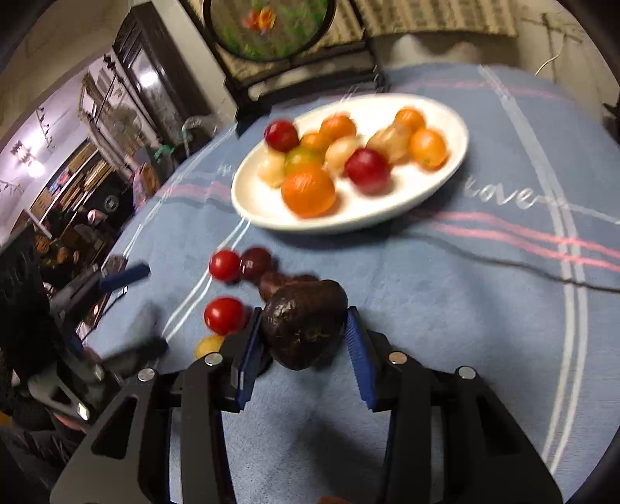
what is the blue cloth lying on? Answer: a table
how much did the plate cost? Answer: can't tell its price from a photo.
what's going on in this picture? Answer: a black gripper with blue pads is holding a dark, roundish fruit-like object over a table with a blue cloth, with more fruit around it.
Compute the depth of the dark brown wrinkled fruit @ (x=306, y=324) in camera coordinates. Give it in mm. Return JSON. Answer: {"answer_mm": 102}
